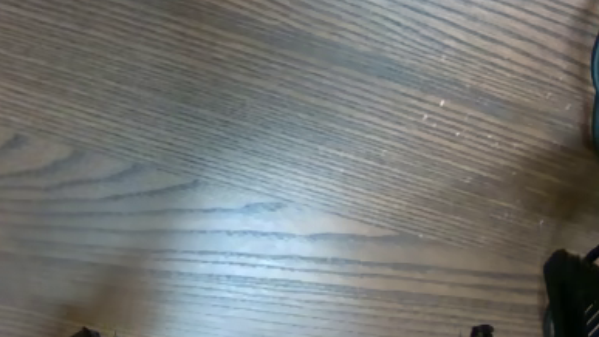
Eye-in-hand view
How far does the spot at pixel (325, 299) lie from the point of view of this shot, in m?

roughly 0.311m

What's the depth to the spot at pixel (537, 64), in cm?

roughly 24.9cm

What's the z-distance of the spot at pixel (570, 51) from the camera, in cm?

roughly 24.6cm

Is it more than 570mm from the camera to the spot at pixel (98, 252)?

nope

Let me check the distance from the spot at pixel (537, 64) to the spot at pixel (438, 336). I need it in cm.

roughly 18.1cm

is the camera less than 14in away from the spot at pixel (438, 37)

yep

